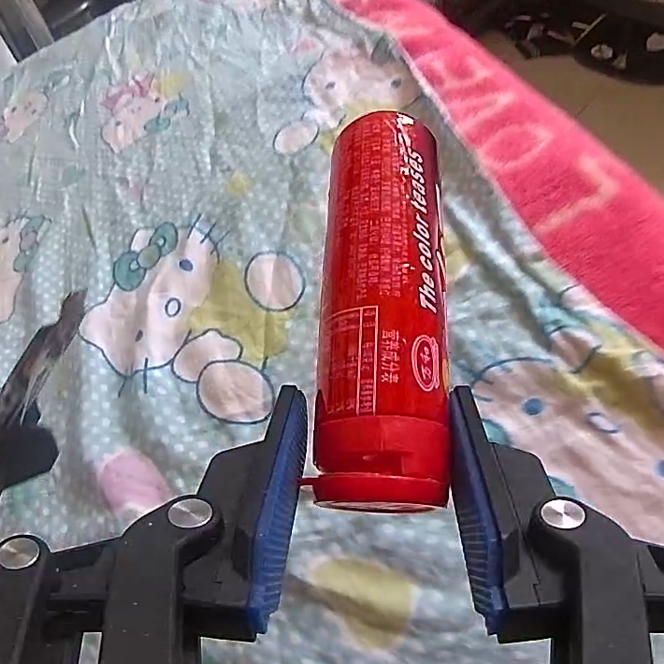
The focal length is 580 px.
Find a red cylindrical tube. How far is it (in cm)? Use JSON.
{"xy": [385, 304], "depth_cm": 11.2}
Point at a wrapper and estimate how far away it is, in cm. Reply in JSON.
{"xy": [39, 365], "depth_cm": 13.8}
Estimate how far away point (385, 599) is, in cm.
15.4
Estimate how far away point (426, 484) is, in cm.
10.0
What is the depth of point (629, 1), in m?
1.288
